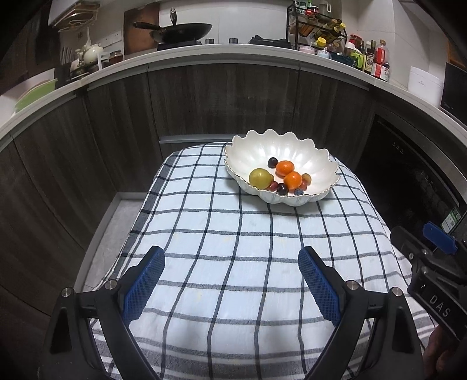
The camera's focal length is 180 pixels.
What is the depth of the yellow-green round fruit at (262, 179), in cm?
39.3
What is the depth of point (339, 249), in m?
0.291
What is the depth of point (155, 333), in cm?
18.3
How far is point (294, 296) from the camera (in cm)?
23.6
